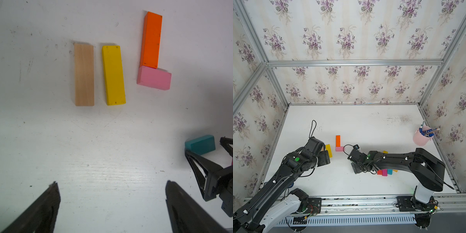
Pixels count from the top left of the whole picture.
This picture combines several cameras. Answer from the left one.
**The gripper tips — how far from the orange block @ <151, 39>, in cm?**
Approx. 22.4cm

**Relative to the claw's center line in the wrist camera, how far up or down is the pink block @ <154, 78>, in cm?**
Up 3.9cm

**Should the hand be moved left or right to match up with the pink block @ <154, 78>?**
Right

**Along the approach direction, how far must the gripper still advance to reach the pink block @ <154, 78>, in cm?**
Approx. 16.6cm

